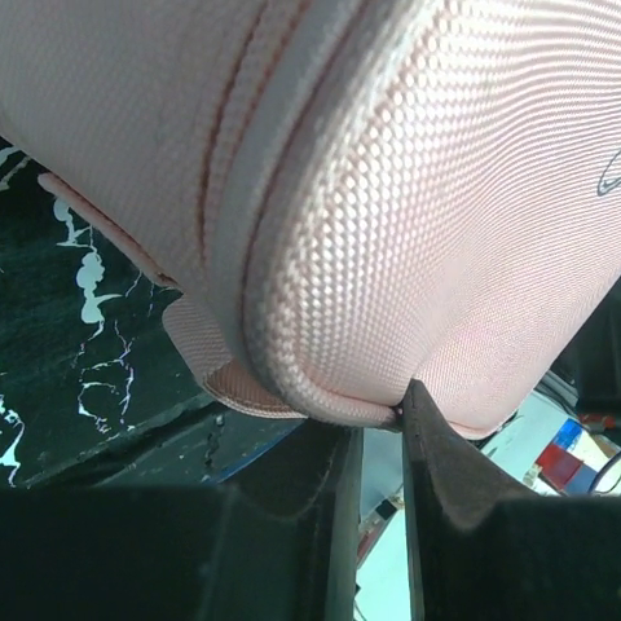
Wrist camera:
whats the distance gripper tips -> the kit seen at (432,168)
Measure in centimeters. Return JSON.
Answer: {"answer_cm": 7.9}
